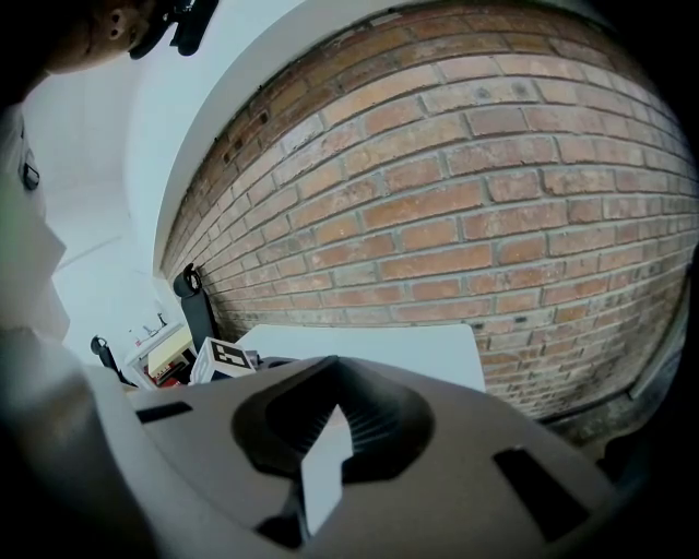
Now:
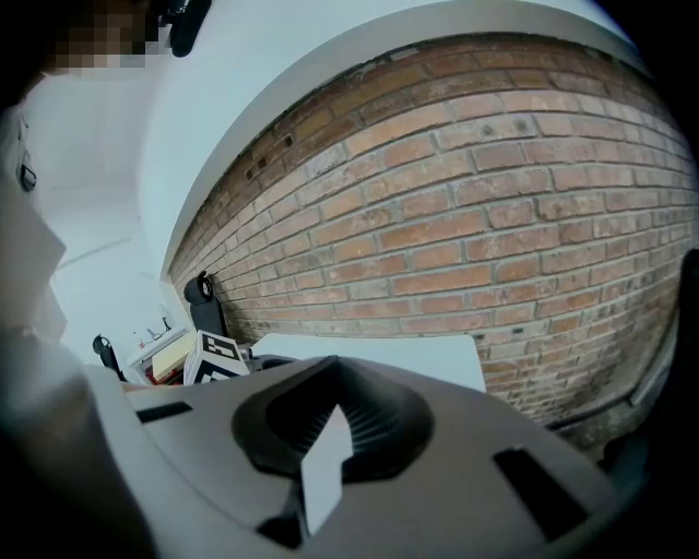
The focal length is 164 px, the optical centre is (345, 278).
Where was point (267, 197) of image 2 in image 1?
[244, 179]
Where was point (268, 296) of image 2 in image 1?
[253, 286]
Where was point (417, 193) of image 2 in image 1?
[404, 162]
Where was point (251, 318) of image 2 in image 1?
[240, 309]
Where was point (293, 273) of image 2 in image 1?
[275, 260]
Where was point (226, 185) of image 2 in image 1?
[205, 171]
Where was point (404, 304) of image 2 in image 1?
[394, 289]
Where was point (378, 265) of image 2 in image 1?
[363, 247]
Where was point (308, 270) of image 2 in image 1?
[290, 255]
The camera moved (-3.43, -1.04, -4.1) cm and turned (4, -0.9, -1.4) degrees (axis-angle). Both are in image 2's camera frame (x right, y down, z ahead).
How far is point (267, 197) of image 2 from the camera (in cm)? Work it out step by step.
In image 1: (244, 179)
Lens distortion: too large to triangulate
Depth ≈ 45.8 cm
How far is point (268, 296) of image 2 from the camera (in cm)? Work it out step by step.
In image 1: (253, 286)
Lens distortion: too large to triangulate
Depth ≈ 63.1 cm
